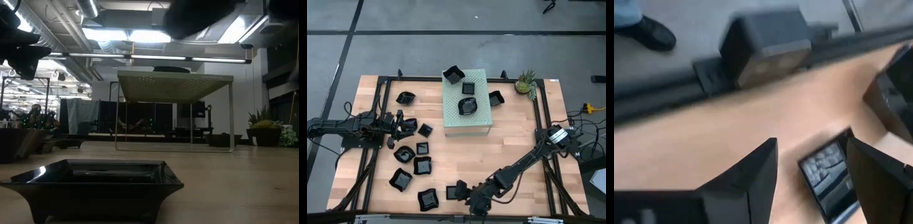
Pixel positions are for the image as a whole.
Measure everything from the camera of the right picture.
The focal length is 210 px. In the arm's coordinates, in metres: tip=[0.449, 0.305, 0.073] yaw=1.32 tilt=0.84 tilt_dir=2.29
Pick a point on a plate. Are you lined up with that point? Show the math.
Plate: pixel (828, 178)
Going straight down, the gripper lands at: (762, 157)
Gap right in the picture ≈ 0.057 m
Gap up in the picture ≈ -0.014 m
Picture right, in the arm's axes = (cos(yaw), sin(yaw)) = (cos(1.32), sin(1.32)) = (0.248, 0.969)
Picture up, in the arm's axes = (-sin(yaw), cos(yaw)) = (-0.969, 0.248)
Move = gap right × picture right + gap up × picture up = 0.057 × (0.248, 0.969) + (-0.014) × (-0.969, 0.248) = (0.028, 0.052) m
New position = tip + move = (0.449, 0.305) + (0.028, 0.052) = (0.477, 0.357) m
Length of the move = √(0.028² + 0.052²) = 0.059 m
Lined up (within 0.02 m)? 0.059 ≥ 0.02, so no
